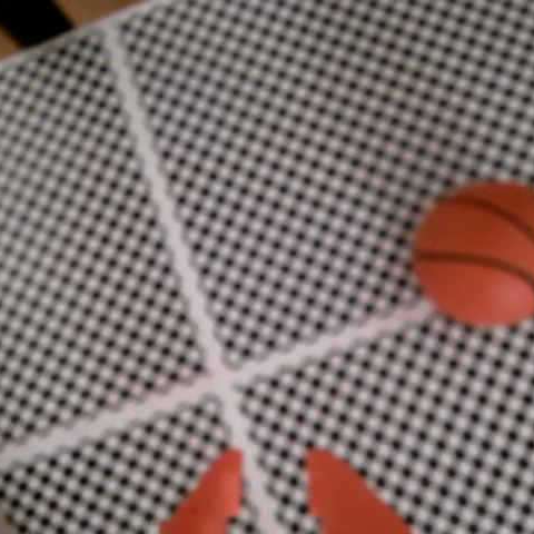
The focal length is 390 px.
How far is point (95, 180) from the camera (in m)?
0.211
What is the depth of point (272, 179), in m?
0.208
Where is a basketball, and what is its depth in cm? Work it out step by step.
Position in the image: (493, 254)
Edge pixels: (495, 181), (495, 324)
Size in the image = 324 - 181 = 143 px
Real size ≈ 5.6 cm
Distance from the camera = focal length × real size / size in the image = 390 × 5.6 / 143 = 15.3 cm
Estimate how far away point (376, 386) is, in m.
0.199
